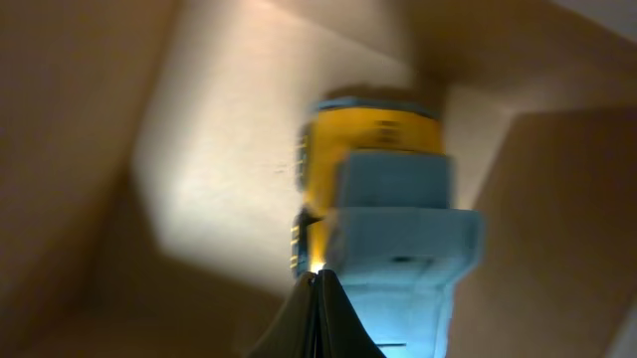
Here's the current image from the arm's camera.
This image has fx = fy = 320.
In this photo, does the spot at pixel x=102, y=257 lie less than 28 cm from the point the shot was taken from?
yes
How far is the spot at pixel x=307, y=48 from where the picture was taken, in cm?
approximately 16.0 cm
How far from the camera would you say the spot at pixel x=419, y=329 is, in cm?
approximately 11.9 cm
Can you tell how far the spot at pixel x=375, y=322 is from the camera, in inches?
approximately 4.5 in
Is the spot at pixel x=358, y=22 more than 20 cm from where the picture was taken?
no
